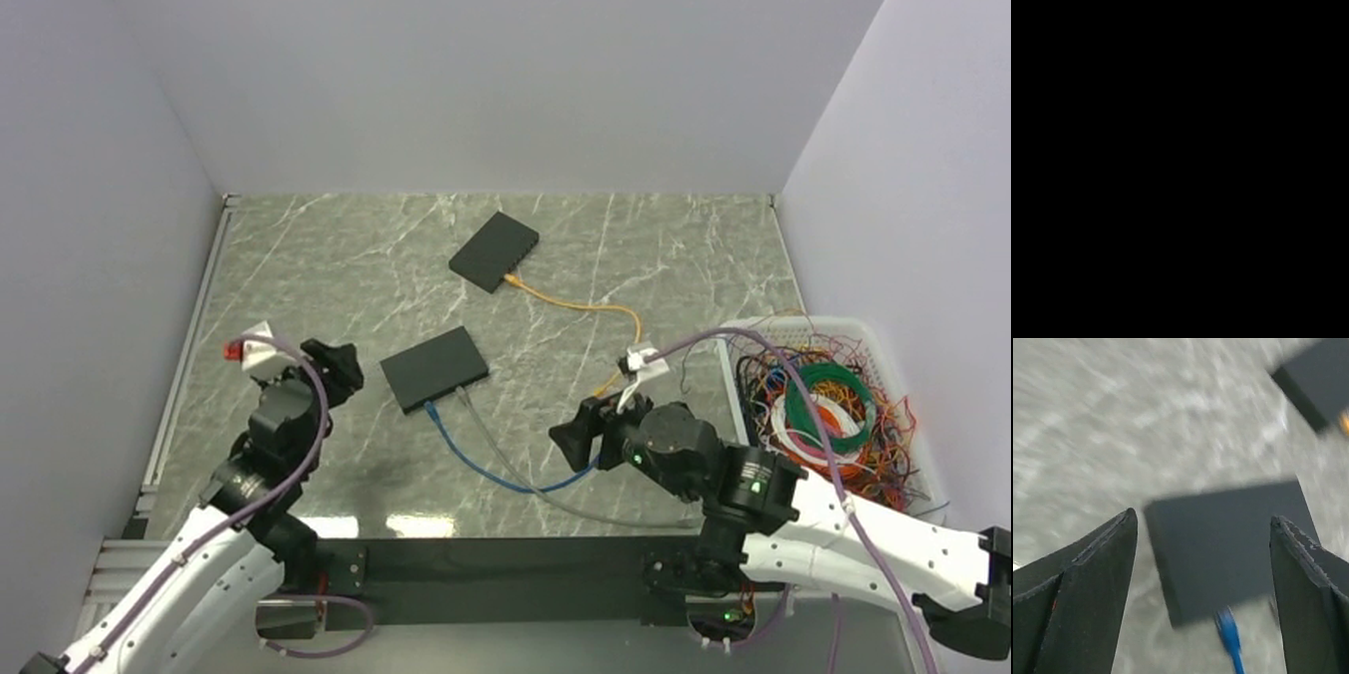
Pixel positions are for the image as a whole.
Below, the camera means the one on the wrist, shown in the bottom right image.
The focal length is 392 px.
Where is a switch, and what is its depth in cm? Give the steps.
Pixel: (1229, 548)
Edge pixels: (1221, 489), (1249, 601)
Apparent span = sqrt((1249 - 1221)^2 + (601 - 489)^2) = 115 px
Actual span ≈ 9.6 cm
Distance from the camera = focal length * actual span / apparent span = 392 * 9.6 / 115 = 32.7 cm
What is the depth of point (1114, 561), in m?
0.120
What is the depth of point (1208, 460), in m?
0.379
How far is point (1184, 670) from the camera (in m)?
0.297
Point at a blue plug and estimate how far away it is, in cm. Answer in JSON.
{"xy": [1229, 628], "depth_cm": 31.1}
